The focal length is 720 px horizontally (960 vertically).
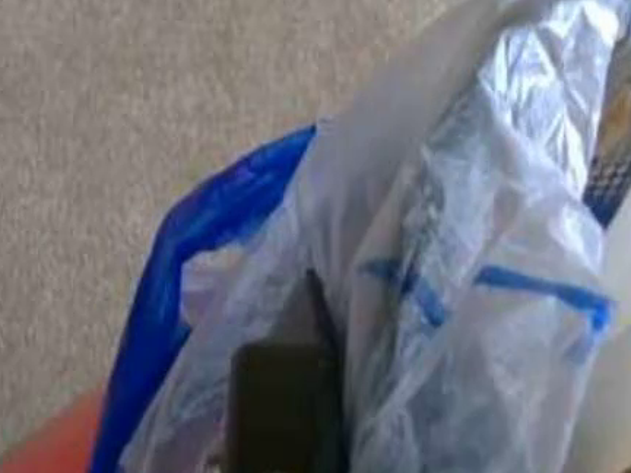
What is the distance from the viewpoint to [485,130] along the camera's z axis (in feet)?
0.406

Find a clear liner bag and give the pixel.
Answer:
(459, 292)

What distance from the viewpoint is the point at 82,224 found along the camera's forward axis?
46.0 cm

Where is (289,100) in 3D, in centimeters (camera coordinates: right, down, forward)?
(-2.1, -8.1, 58.9)

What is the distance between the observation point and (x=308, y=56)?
0.613 m

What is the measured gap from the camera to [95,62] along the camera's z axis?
493 mm

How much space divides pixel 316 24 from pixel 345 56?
34 millimetres

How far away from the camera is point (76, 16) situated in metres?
0.494

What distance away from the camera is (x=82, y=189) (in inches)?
18.34

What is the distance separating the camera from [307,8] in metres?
0.624

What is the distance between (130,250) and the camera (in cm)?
47.5

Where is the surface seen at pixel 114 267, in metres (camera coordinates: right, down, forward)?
(-0.132, 0.016, 0.466)
